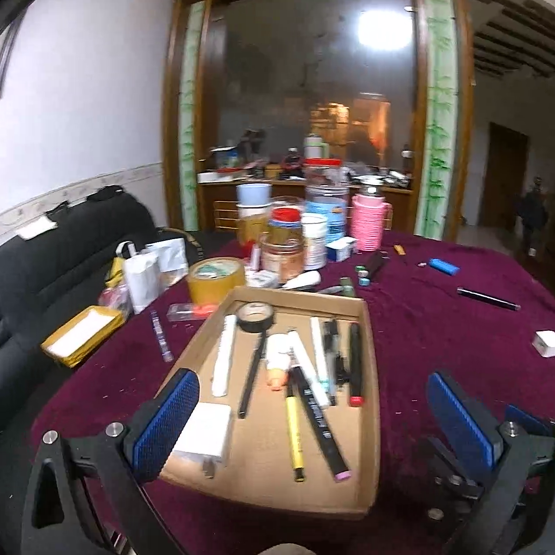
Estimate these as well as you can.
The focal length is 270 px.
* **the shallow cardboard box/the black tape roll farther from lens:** The black tape roll
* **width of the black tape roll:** 54 mm
